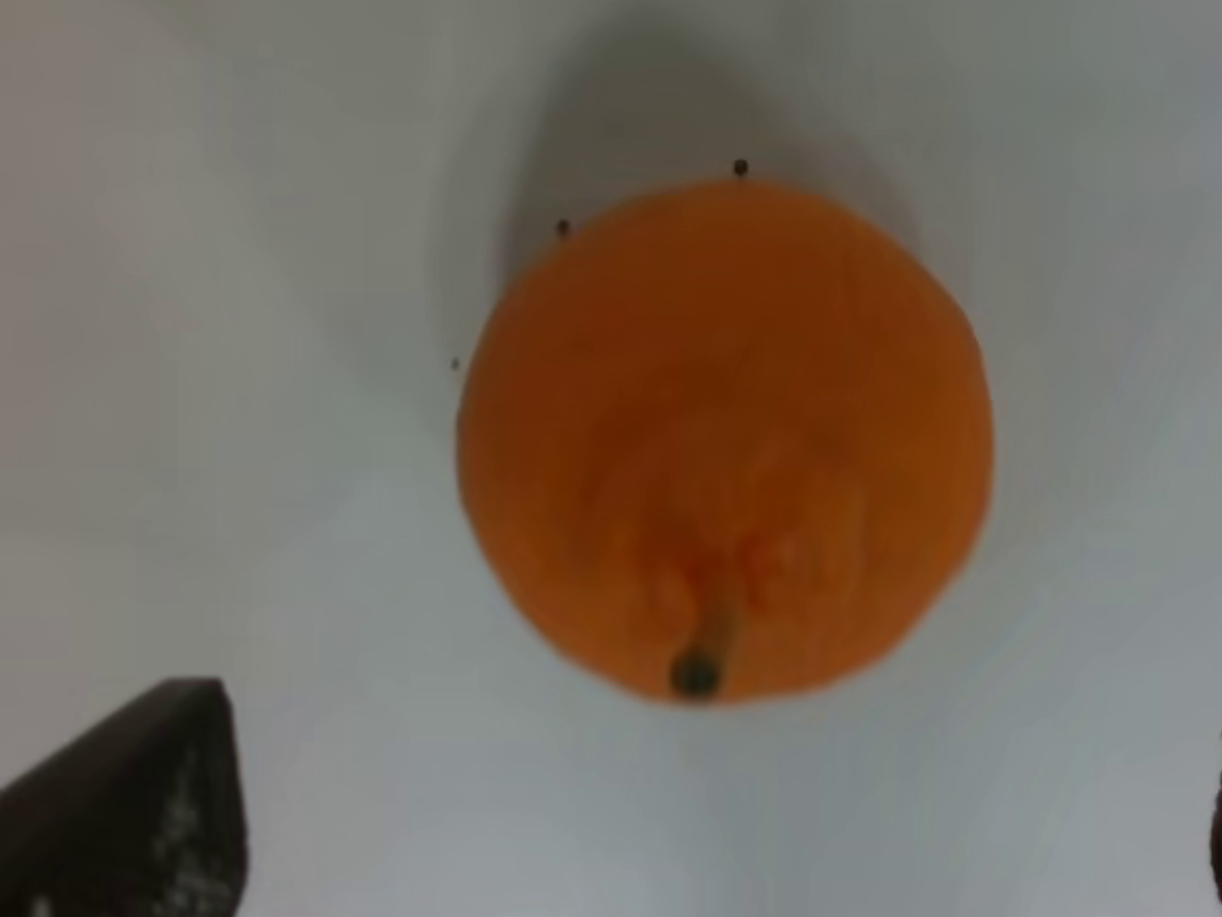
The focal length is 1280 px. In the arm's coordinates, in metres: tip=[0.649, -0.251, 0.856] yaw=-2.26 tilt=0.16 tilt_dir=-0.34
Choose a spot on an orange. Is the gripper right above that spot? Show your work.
Orange: pixel (727, 439)
Where the gripper would land: (733, 595)
Offset right in the image ≈ -0.001 m
Offset up in the image ≈ 0.020 m
Image right, in the arm's axes = (cos(yaw), sin(yaw)) = (cos(-2.26), sin(-2.26)) = (-0.636, -0.772)
Image up, in the arm's axes = (-sin(yaw), cos(yaw)) = (0.772, -0.636)
Move = offset right × image right + offset up × image up = -0.001 × (-0.636, -0.772) + 0.020 × (0.772, -0.636) = (0.016, -0.012) m
Target = tip + move = (0.649, -0.251) + (0.016, -0.012) = (0.665, -0.263) m
Length of the move = √(0.016² + (-0.012)²) = 0.02000 m
Lined up (within 0.02 m)? 0.02000 ≥ 0.02, so no
